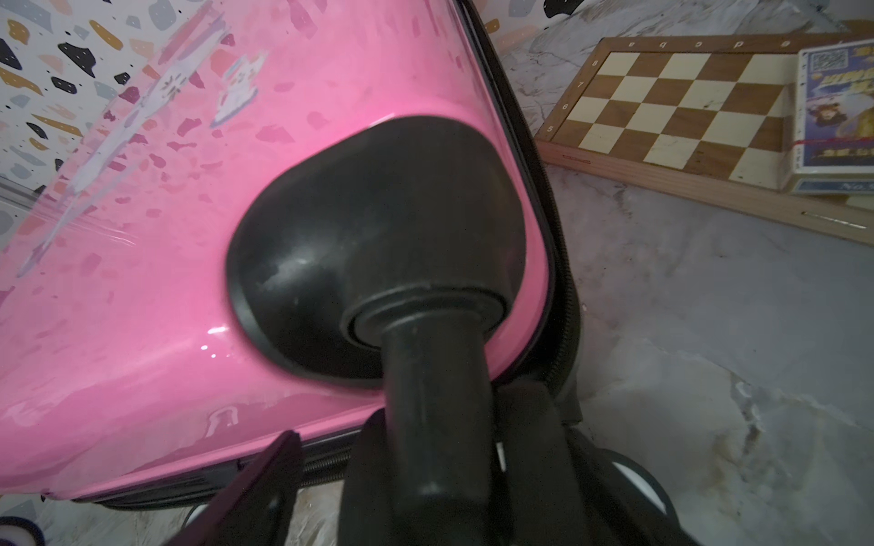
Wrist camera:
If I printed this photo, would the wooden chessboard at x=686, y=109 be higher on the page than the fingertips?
yes
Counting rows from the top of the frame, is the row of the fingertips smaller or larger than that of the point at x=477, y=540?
smaller
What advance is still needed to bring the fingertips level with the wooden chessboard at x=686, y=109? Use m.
0.190
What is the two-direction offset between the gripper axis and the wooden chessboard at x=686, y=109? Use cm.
18.6 to the right / 8.7 up
